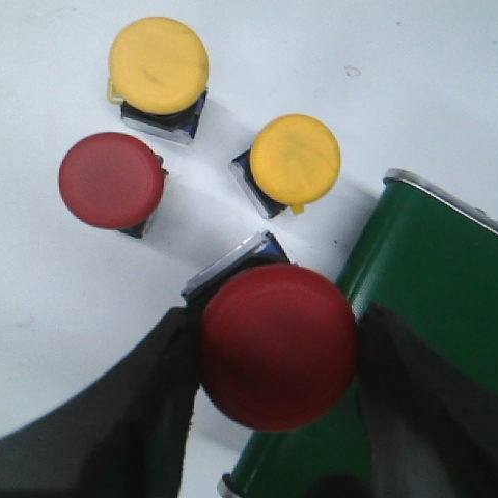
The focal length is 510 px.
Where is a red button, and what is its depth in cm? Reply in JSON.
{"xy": [276, 344], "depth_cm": 10.8}
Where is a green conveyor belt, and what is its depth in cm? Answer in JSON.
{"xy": [476, 332], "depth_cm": 23.0}
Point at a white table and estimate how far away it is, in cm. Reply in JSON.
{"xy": [445, 83], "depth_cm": 30.8}
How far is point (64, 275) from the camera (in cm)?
26.4
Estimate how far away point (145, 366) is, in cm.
8.9
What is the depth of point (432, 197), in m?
0.227
